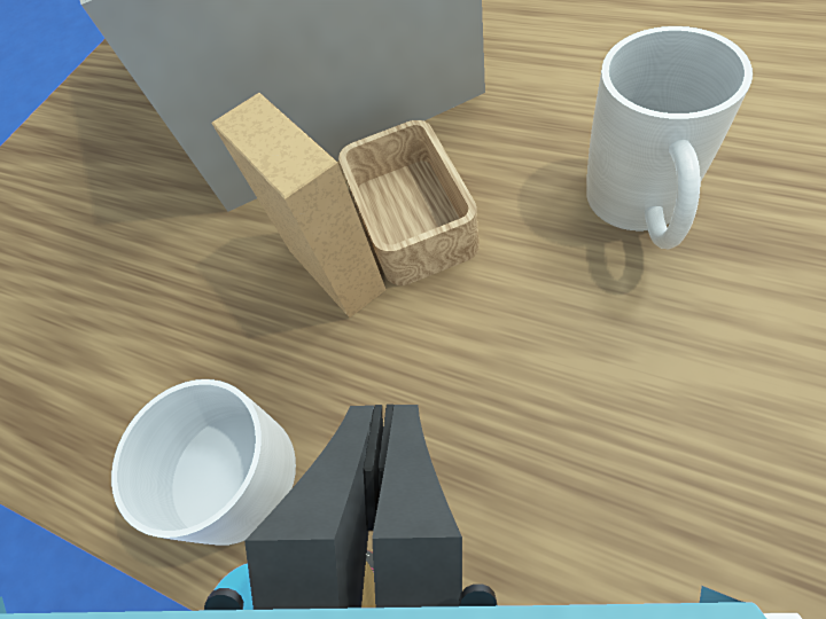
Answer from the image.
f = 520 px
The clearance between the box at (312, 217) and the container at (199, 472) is 0.076 m.
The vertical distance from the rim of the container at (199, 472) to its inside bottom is 0.047 m.
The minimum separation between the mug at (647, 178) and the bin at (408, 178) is 0.074 m.
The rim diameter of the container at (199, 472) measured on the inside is 0.069 m.
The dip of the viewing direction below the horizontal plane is 60°.
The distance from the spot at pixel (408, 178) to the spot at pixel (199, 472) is 0.235 m.
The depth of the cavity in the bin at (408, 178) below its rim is 0.034 m.
